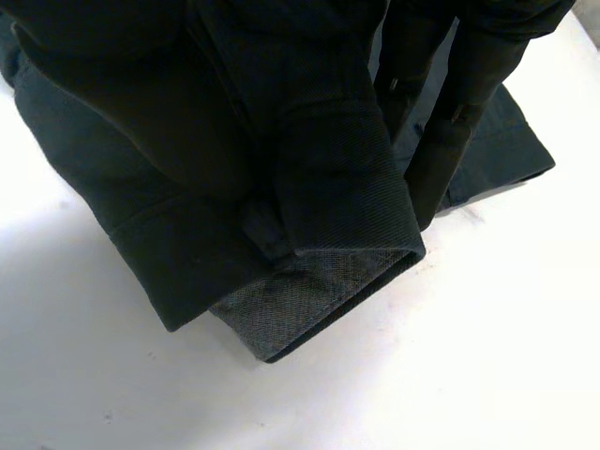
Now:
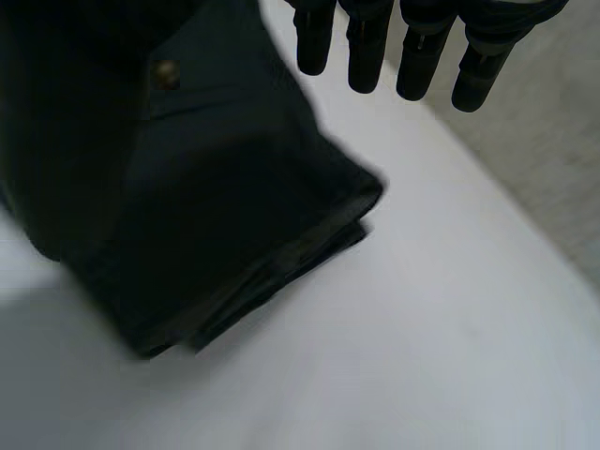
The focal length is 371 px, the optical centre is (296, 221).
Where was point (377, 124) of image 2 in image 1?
[589, 126]
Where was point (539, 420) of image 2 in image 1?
out of view
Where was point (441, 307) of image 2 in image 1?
out of view
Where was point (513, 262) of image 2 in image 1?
out of view
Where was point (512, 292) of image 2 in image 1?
out of view
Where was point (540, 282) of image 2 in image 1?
out of view
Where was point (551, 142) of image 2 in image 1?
out of view
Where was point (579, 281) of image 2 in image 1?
out of view
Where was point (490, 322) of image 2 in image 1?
out of view
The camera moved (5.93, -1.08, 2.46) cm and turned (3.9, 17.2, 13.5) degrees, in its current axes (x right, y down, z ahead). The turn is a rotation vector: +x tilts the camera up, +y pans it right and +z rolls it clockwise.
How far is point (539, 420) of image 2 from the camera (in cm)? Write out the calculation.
In image 1: out of view, so can't triangulate
Depth ~ 30.8 cm
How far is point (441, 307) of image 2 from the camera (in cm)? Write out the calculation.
In image 1: out of view, so can't triangulate
Depth ~ 31.5 cm
